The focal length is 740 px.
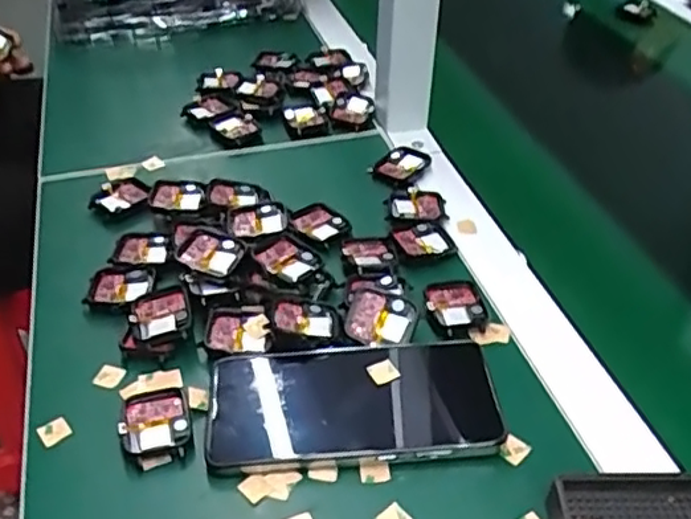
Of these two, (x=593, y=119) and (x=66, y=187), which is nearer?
(x=66, y=187)

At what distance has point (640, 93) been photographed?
1.62 metres

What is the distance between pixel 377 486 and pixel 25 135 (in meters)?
0.70

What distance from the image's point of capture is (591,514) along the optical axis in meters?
0.36

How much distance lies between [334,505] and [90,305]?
22.0 centimetres

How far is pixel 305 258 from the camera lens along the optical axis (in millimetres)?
499

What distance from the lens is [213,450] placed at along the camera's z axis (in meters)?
0.40

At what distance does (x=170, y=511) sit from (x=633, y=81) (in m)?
1.51

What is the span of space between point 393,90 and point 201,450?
37.1 centimetres

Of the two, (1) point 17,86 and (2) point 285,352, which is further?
(1) point 17,86

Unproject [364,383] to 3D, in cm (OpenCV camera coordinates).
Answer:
(1.1, 7.3, 43.5)

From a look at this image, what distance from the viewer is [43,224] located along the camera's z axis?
555 millimetres

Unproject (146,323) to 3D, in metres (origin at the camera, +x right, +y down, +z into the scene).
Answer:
(-0.126, 0.041, 0.466)

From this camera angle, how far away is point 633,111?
166.8 centimetres

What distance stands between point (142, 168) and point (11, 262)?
0.41m

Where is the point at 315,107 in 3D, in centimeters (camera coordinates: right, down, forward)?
(-2.8, -14.1, 68.6)

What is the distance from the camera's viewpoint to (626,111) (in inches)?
66.80

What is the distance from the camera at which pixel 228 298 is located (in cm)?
48.6

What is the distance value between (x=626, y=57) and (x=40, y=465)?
1.47 meters

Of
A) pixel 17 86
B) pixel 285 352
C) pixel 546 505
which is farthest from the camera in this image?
pixel 17 86

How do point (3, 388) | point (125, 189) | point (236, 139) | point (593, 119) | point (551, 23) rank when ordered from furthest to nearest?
point (593, 119) > point (551, 23) > point (3, 388) > point (236, 139) > point (125, 189)

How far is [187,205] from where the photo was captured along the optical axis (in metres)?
0.56

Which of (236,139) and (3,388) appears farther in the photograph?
(3,388)
